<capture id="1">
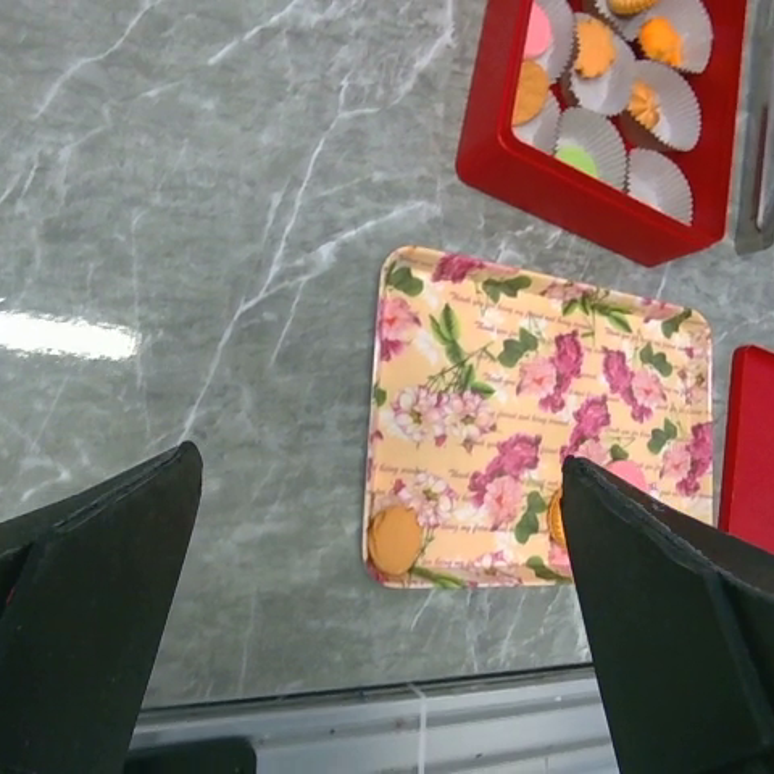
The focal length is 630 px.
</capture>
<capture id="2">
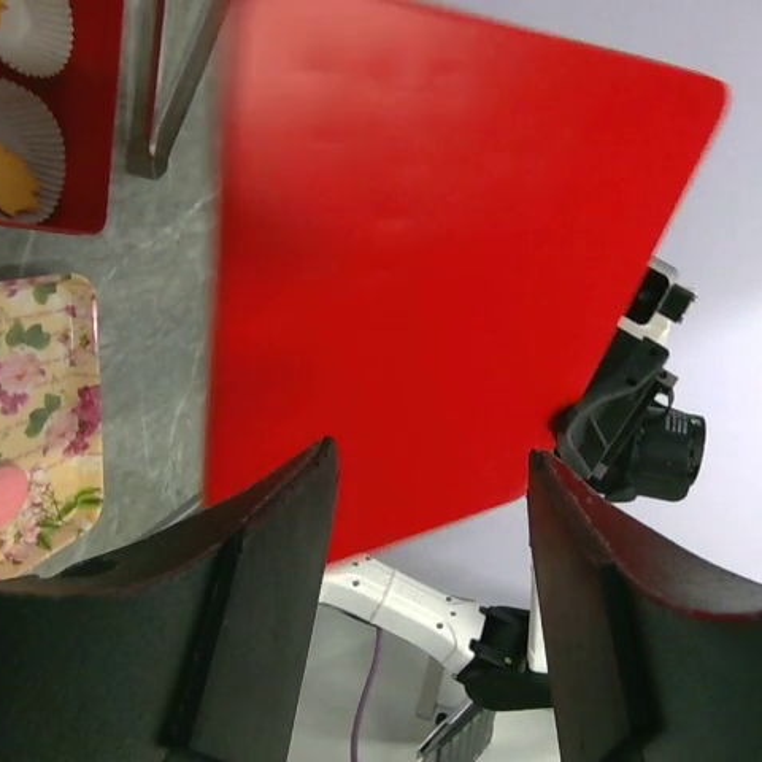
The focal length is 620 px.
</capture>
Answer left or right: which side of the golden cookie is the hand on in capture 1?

left

